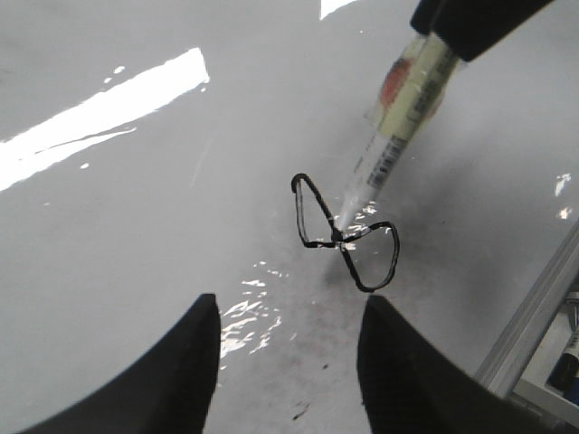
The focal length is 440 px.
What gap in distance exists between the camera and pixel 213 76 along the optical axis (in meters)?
0.25

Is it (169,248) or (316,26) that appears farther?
(316,26)

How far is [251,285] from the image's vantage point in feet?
0.72

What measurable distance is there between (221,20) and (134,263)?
15.6 cm

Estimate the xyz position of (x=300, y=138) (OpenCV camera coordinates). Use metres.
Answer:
(0.006, -0.036, 0.263)

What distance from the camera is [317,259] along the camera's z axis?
0.784 feet

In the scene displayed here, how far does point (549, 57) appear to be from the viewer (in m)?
0.40

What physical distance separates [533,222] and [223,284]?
0.23 metres

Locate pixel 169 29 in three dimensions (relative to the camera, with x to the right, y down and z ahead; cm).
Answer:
(-6.8, -9.5, 25.2)

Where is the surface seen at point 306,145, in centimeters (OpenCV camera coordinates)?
(1.0, -3.2, 26.3)

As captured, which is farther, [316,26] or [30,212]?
[316,26]

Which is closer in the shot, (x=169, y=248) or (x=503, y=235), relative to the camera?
(x=169, y=248)

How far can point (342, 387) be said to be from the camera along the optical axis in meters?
0.22

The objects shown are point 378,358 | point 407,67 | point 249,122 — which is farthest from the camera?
point 249,122

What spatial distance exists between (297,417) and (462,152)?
209 millimetres

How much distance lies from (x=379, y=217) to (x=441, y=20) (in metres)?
0.12

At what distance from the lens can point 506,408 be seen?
0.228 ft

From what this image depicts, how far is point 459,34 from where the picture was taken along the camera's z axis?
0.17 m

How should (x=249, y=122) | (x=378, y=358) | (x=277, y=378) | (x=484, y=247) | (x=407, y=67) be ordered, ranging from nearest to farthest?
(x=378, y=358) → (x=407, y=67) → (x=277, y=378) → (x=249, y=122) → (x=484, y=247)

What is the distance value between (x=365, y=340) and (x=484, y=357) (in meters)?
0.18

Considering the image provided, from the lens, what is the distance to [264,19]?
285 millimetres

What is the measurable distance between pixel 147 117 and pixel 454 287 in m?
0.20

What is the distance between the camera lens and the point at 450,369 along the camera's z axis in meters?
0.08
